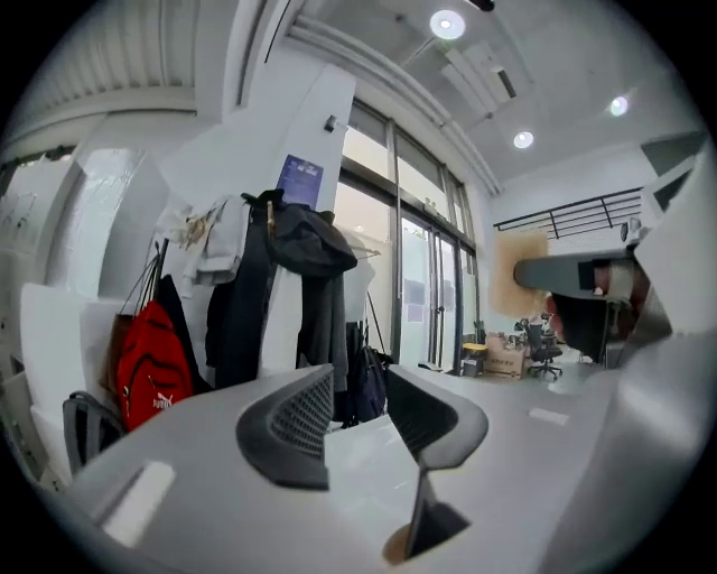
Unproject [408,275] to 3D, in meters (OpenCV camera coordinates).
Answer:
(0.688, -0.108, 2.166)

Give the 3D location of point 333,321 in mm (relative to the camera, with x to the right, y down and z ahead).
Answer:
(-100, 166, 723)

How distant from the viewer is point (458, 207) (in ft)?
11.609

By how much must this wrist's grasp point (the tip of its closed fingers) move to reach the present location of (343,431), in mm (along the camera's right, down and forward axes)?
(-40, 320, 235)

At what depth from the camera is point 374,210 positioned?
2014mm

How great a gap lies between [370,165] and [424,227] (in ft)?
4.077

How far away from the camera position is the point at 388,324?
1.875 meters

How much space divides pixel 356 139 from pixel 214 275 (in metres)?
2.561

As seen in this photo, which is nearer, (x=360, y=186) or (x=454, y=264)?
(x=360, y=186)

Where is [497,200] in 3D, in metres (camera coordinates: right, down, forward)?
(4.465, -2.628, 4.057)

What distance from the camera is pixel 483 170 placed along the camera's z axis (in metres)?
3.441

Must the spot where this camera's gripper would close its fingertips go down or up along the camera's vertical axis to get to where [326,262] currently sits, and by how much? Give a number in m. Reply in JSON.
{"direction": "up", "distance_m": 0.137}

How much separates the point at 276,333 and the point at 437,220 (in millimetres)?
2897

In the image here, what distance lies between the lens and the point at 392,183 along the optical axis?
2.087 meters

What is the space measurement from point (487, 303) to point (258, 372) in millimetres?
4226

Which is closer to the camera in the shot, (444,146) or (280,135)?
(280,135)

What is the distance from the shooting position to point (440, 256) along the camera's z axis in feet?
8.543

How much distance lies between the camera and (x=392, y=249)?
6.706 ft

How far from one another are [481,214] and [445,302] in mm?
2854

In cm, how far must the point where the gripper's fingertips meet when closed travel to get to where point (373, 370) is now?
85.7

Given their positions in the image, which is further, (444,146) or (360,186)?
(444,146)

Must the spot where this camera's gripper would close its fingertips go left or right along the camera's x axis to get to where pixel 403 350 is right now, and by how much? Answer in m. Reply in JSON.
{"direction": "right", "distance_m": 0.589}

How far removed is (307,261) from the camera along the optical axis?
60.7 centimetres

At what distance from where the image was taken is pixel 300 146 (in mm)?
1117

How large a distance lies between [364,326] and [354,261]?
0.462 m

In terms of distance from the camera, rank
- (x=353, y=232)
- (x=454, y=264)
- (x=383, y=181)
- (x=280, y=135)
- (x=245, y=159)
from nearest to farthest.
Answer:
(x=245, y=159), (x=280, y=135), (x=353, y=232), (x=383, y=181), (x=454, y=264)

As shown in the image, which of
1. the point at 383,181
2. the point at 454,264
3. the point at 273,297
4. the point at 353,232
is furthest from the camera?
the point at 454,264
